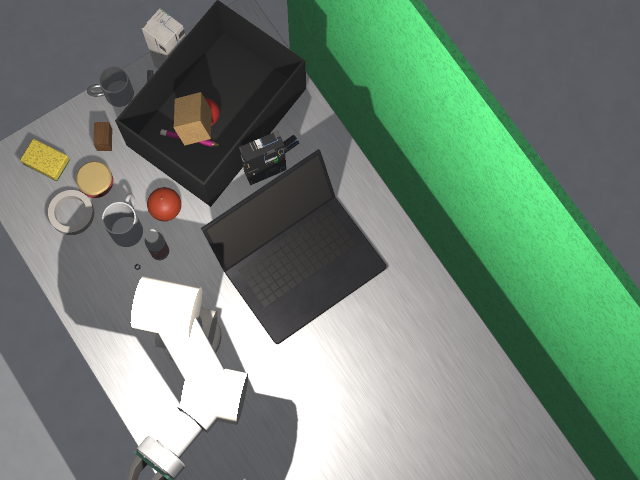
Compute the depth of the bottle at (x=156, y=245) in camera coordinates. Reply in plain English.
The camera is 2.65 metres from the bottle at (x=156, y=245).
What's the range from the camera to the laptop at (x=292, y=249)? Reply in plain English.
2.75 metres.
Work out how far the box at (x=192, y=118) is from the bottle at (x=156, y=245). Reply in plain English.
approx 0.30 metres
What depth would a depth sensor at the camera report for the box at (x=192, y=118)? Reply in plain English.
I'd estimate 2.67 metres.
